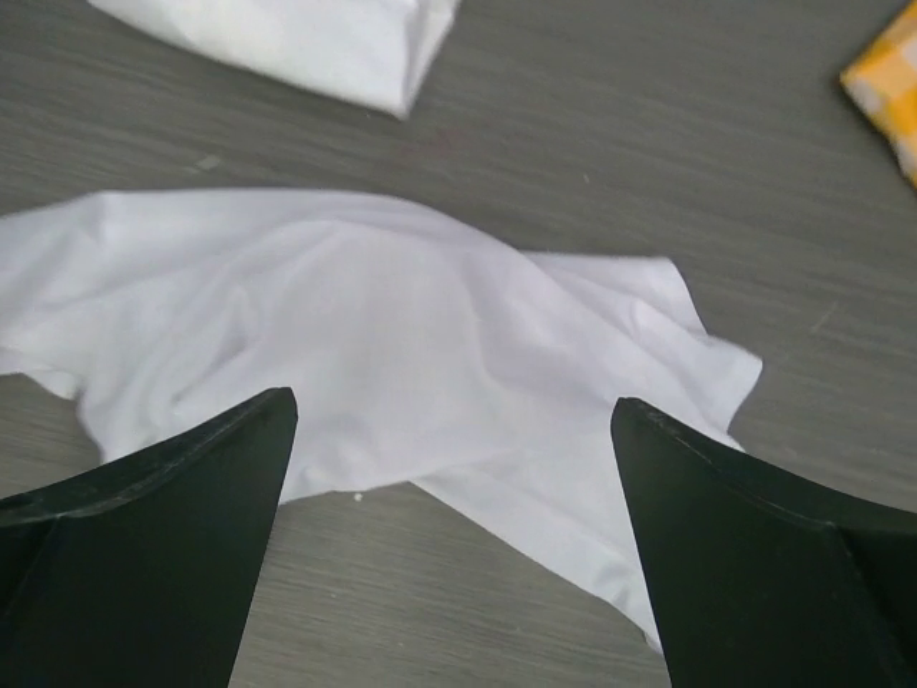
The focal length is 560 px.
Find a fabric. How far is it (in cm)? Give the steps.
Location: (460, 364)
Opposite edges: (315, 493), (410, 203)
Size in pixels = sqrt((410 - 315)^2 + (493 - 203)^2) = 305 px
Real size ≈ 19.1 cm
Depth = focal length * real size / size in pixels = 560 * 19.1 / 305 = 35.1 cm
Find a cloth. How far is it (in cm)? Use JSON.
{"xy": [880, 82], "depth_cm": 36.6}
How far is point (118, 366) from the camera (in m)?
0.342
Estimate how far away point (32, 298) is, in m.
0.342
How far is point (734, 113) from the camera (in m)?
0.389
